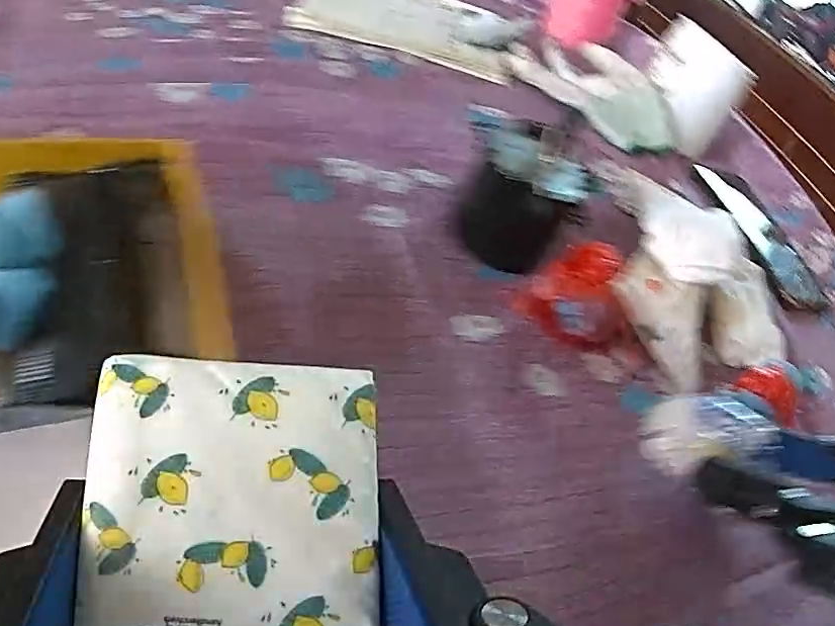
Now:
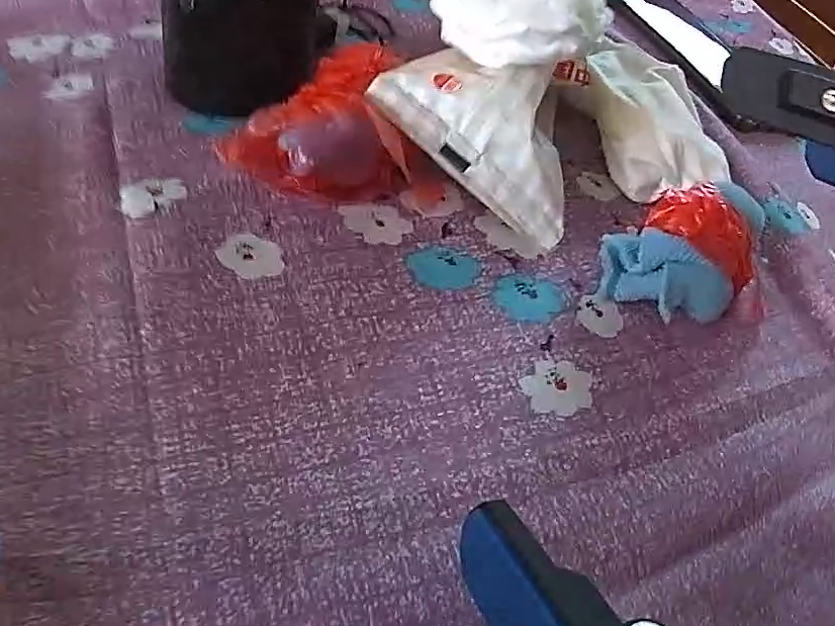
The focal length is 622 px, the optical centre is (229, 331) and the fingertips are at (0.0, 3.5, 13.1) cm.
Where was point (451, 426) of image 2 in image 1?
[655, 494]
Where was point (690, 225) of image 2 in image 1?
[766, 391]
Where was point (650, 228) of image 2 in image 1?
[741, 388]
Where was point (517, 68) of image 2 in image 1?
[692, 284]
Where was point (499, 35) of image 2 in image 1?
[689, 264]
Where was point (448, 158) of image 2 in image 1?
[644, 332]
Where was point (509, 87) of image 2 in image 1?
[686, 295]
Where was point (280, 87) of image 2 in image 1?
[534, 253]
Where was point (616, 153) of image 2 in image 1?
[720, 333]
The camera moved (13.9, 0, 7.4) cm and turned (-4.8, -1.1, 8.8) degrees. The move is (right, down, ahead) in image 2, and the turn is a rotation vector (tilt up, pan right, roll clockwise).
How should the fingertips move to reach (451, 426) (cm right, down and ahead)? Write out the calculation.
Same point in image 1: (655, 494)
Lens distortion: too large to triangulate
Estimated depth ≈ 14.2 cm
Right of the camera ≈ 5.4 cm
Down from the camera ≈ 2.3 cm
From the fingertips = (right, down, depth) - fingertips = (5.4, 2.3, 14.2) - (0.0, 3.5, 13.1) = (5.4, -1.2, 1.1) cm
Between the fingers? no
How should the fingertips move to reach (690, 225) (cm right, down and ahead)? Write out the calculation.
Same point in image 1: (766, 391)
Lens distortion: too large to triangulate
Estimated depth ≈ 14.4 cm
Right of the camera ≈ 13.6 cm
Down from the camera ≈ -3.1 cm
From the fingertips = (right, down, depth) - fingertips = (13.6, -3.1, 14.4) - (0.0, 3.5, 13.1) = (13.6, -6.6, 1.3) cm
Between the fingers? no
